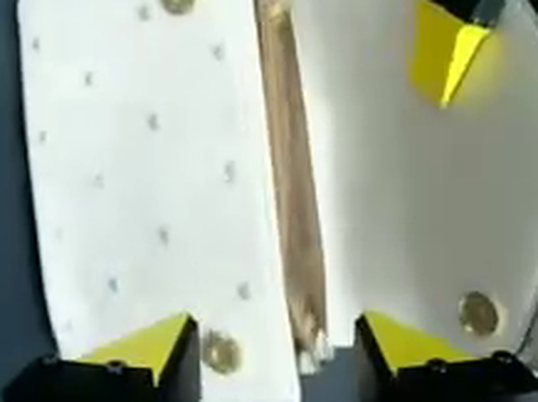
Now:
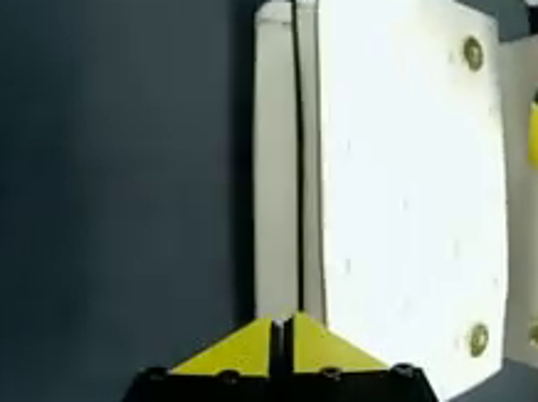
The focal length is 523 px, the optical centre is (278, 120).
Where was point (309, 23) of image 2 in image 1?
moved
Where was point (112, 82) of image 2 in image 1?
out of view
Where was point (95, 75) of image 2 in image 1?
out of view
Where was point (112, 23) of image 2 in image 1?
out of view
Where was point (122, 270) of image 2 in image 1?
out of view
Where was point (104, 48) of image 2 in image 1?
out of view
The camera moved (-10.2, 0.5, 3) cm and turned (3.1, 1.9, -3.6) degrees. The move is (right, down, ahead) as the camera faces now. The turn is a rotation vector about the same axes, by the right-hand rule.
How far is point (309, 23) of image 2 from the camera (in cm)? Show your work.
Same point in image 1: it moved, so can't triangulate
Depth by eye ≈ 20.3 cm
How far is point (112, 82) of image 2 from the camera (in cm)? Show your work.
Same point in image 1: out of view, so can't triangulate
Depth by eye ≈ 18.7 cm
